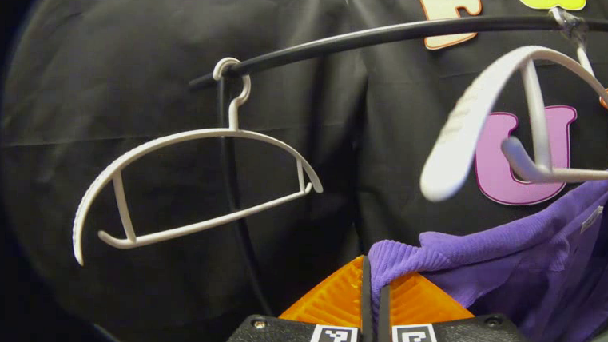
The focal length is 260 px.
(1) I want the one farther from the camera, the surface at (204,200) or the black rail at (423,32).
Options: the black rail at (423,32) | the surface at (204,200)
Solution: the surface at (204,200)
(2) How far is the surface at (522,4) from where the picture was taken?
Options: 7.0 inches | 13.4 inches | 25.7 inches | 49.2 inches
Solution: 13.4 inches
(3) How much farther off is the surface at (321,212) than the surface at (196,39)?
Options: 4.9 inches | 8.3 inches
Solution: 8.3 inches
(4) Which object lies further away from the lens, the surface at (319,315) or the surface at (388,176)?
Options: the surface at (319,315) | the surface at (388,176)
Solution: the surface at (388,176)
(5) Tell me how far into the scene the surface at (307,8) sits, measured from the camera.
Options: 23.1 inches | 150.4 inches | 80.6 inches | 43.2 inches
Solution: 23.1 inches
